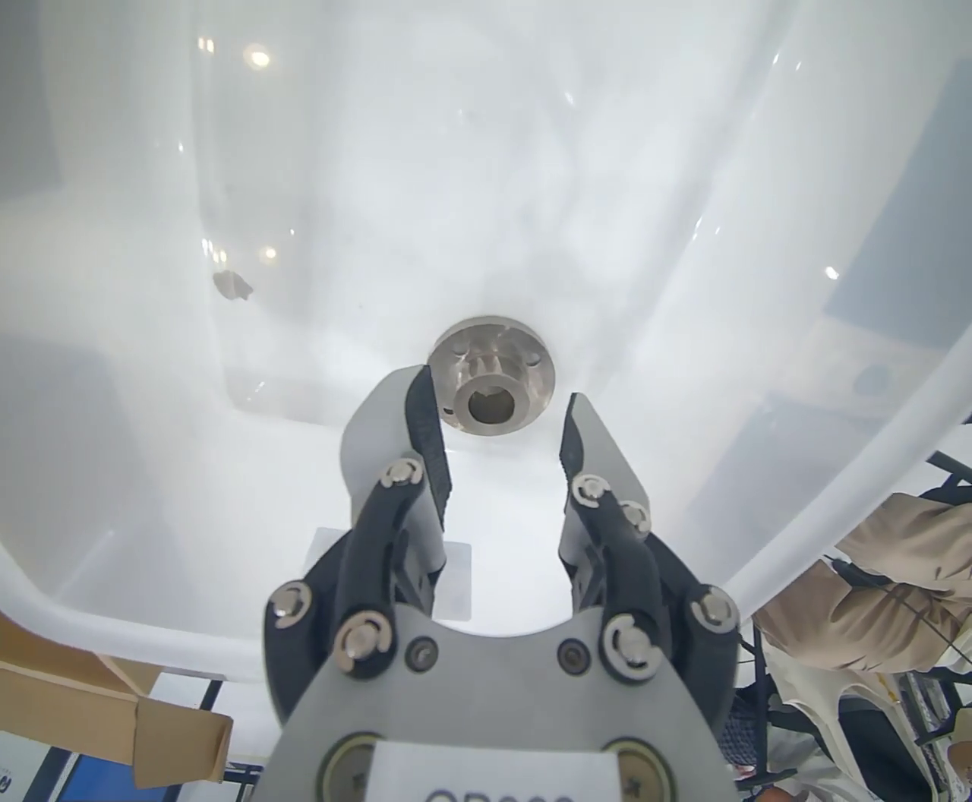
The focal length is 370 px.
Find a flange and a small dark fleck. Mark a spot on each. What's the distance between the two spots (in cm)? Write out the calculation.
Flange: at (490, 375), depth ≈ 13.8 cm
Small dark fleck: at (231, 285), depth ≈ 13.2 cm
Difference across the image ≈ 10.2 cm
Depth difference = 13.8 - 13.2 = 0.6 cm
Distance = sqrt(difference across the image^2 + depth difference^2) = sqrt(10.2^2 + 0.6^2) = 10.2 cm
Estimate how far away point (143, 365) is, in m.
0.144
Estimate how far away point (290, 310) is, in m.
0.139
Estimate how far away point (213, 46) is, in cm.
9.3
